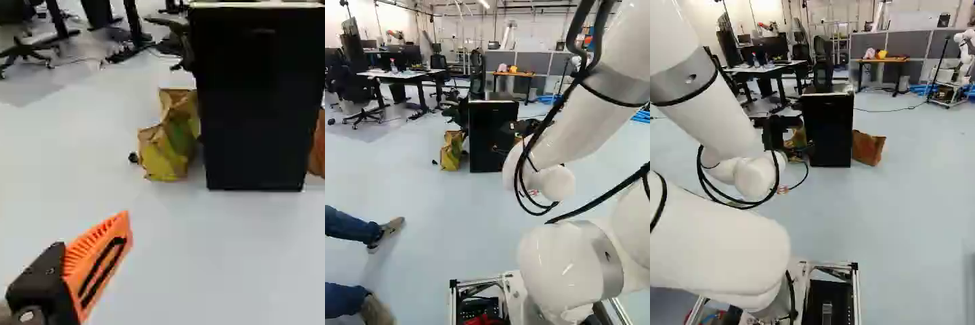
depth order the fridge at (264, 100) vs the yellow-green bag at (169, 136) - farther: yellow-green bag
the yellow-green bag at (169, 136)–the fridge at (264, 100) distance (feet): 1.8
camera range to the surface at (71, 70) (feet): 9.0
